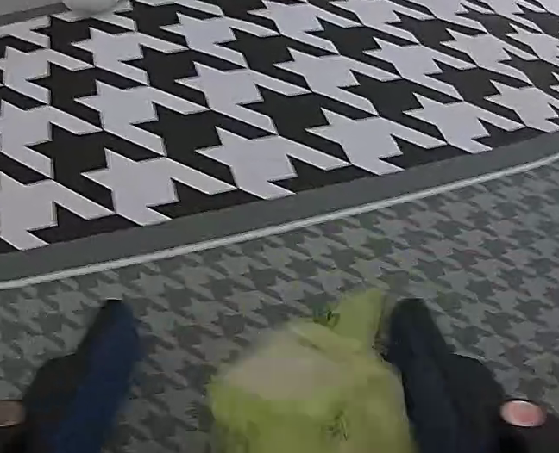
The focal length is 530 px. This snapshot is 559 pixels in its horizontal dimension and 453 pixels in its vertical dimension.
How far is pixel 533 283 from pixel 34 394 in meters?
0.127

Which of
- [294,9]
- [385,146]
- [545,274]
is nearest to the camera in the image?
[545,274]

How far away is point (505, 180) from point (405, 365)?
0.085m

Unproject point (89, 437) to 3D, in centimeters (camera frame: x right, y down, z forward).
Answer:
(-3.3, 3.8, 8.4)

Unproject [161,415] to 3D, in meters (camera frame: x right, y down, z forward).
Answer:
(-0.026, 0.043, 0.113)

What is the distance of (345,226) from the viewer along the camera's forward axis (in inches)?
5.69

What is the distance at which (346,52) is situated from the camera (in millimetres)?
187

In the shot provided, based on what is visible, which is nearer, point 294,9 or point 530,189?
point 530,189

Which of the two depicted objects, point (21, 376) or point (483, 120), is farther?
point (483, 120)

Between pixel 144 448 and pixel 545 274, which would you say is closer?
pixel 144 448

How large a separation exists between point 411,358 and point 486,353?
3.9 cm

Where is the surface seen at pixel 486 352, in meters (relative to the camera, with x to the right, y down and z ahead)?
(0.053, 0.033, 0.126)

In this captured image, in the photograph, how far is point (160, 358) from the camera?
120 millimetres

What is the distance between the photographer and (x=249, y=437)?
9.1 centimetres

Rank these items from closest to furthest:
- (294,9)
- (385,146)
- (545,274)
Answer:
(545,274) < (385,146) < (294,9)

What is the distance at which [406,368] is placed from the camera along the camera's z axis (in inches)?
3.90

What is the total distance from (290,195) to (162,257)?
40 mm

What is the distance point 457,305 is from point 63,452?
0.101m

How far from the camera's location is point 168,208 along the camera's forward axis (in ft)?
0.472

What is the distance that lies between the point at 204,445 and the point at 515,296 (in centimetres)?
8.9

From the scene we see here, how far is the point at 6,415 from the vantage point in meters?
0.076

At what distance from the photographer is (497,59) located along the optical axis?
0.633ft

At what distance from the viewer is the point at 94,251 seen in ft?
0.442
